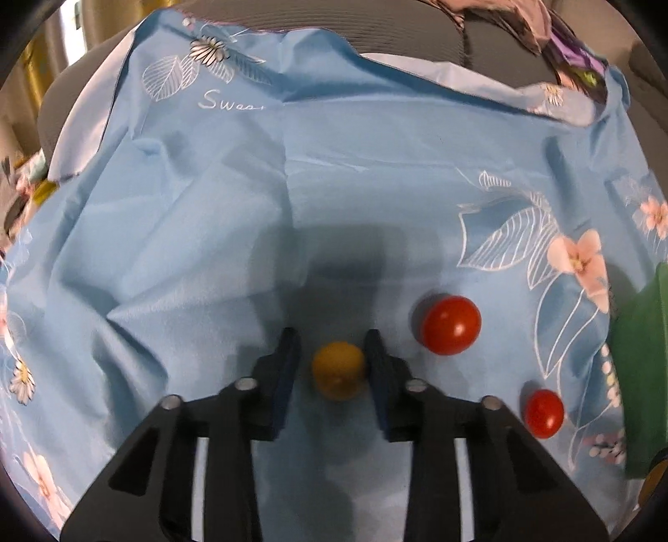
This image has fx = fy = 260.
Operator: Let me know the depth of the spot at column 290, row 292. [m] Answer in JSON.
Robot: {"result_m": 0.111}
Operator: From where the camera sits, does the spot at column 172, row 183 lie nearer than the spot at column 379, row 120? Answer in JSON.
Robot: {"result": true}
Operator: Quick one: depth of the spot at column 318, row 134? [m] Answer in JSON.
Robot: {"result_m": 0.217}
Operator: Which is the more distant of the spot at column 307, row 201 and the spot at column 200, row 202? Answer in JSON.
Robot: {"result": "spot at column 307, row 201"}
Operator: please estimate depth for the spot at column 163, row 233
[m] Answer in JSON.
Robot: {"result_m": 0.126}
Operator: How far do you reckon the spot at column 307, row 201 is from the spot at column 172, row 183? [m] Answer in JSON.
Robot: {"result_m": 0.118}
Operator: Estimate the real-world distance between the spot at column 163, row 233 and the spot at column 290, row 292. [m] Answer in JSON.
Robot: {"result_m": 0.089}
